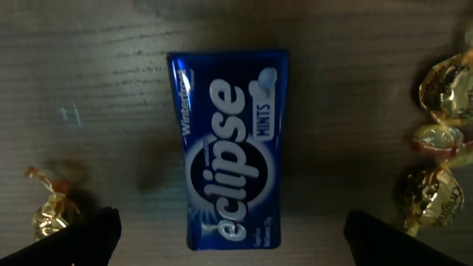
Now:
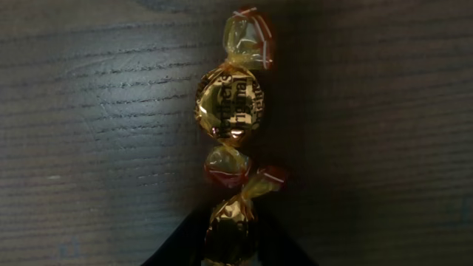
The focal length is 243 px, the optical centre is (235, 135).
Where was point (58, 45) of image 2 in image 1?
[310, 26]
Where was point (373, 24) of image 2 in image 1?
out of view
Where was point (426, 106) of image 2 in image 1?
out of view
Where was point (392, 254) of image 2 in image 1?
out of view
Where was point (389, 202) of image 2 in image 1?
out of view
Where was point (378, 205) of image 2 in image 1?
out of view
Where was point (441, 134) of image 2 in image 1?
out of view
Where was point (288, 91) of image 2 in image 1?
out of view
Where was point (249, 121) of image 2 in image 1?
out of view
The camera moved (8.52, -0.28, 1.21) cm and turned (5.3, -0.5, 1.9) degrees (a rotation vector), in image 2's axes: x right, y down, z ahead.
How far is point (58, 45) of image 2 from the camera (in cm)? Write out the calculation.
In image 1: (310, 26)
Lens distortion: small
Without the rotation = (310, 26) rotated by (-5.3, 0.5, -1.9) degrees = (306, 49)
Shift in x = 306 - 58 = 248 px
Pixels from centre = 306 - 235 = 71 px
Depth = (focal length * move right - pixels from centre * move ahead) / shift = (243 * 8.52 - 71 * 1.21) / 248 = (2070.36 - 85.91) / 248 = 1984.45 / 248 = 8.0 cm
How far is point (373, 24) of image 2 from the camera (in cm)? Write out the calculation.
In image 1: out of view, so can't triangulate
Depth ≈ 8.0 cm
